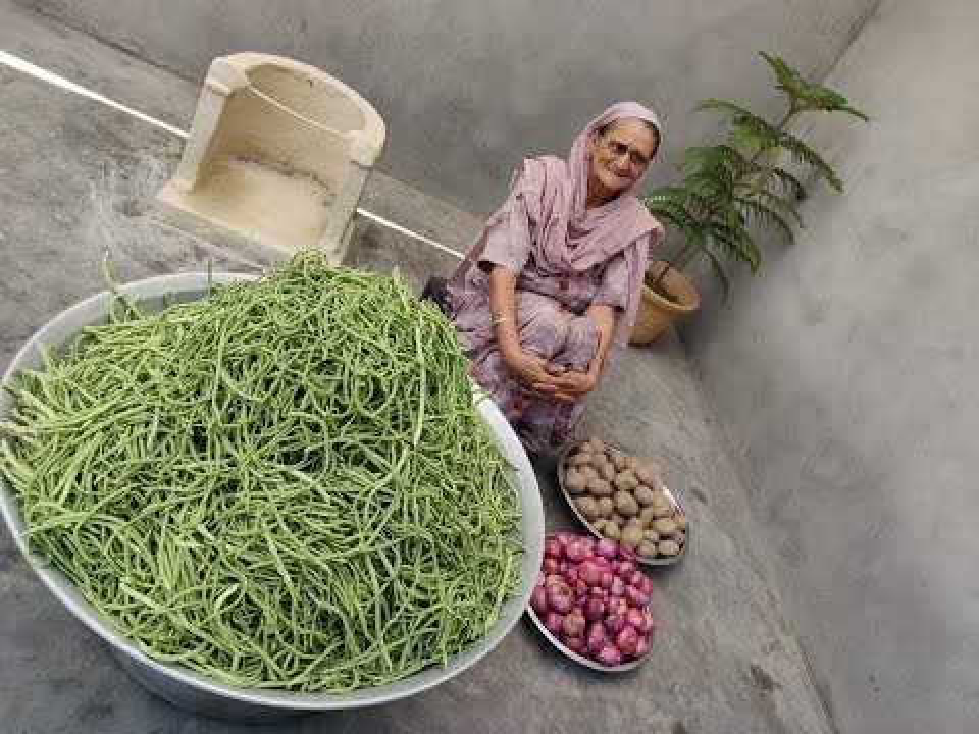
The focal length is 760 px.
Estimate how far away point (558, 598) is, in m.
2.445
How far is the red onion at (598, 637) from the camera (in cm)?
240.0
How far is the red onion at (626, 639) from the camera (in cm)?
240.6
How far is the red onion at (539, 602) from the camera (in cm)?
245.1
